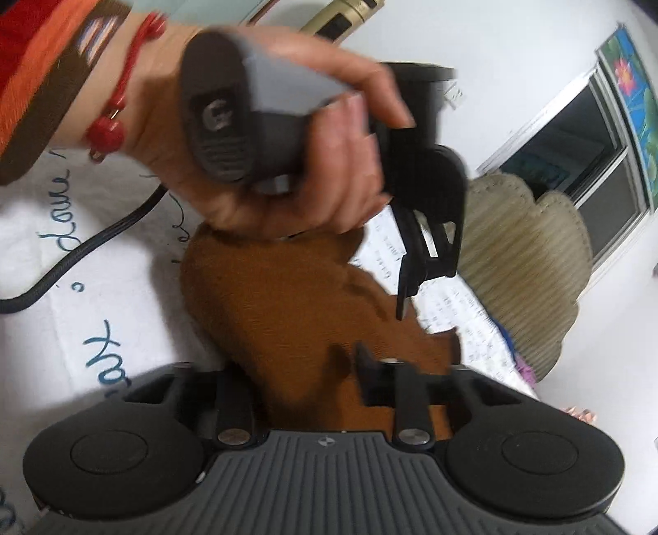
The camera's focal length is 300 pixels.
From the camera, how far is the surface at 511,175? -> 117.2 centimetres
closer one? the surface at 287,481 / the surface at 105,353 -> the surface at 287,481
Range to the surface at 512,372? -> 63.0 centimetres
What distance is there between the surface at 105,353 and the surface at 512,372? -> 79.8 centimetres
How far is the surface at 554,100 from where the picture was taken? -> 98.0 centimetres
How far away does the surface at 425,129 sit from the point where this was shot? -> 13.9 centimetres
Measure how far the surface at 287,481 and the surface at 511,175 are from each other. -> 150.9 centimetres
What's the camera's distance to the surface at 574,241? -> 129.0 centimetres
